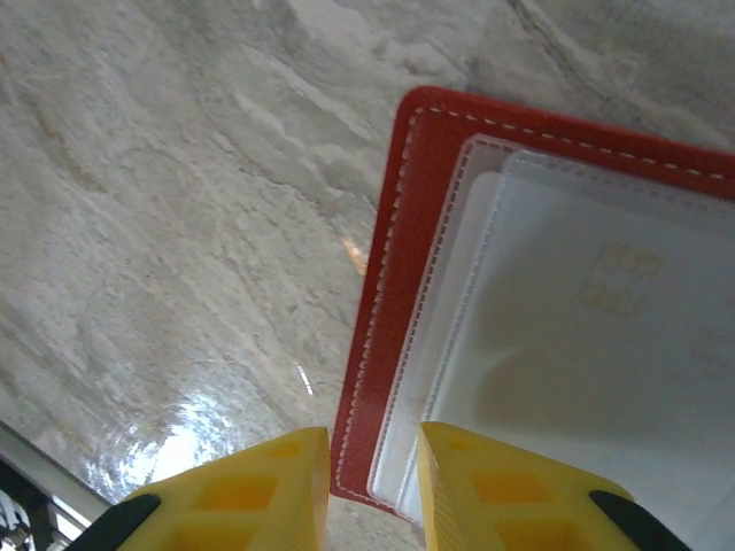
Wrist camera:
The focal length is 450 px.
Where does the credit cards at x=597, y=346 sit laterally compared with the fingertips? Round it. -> Right 4 centimetres.
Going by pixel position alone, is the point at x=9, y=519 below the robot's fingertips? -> Yes.
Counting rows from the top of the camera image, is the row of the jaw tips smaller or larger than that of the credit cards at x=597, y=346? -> Larger.
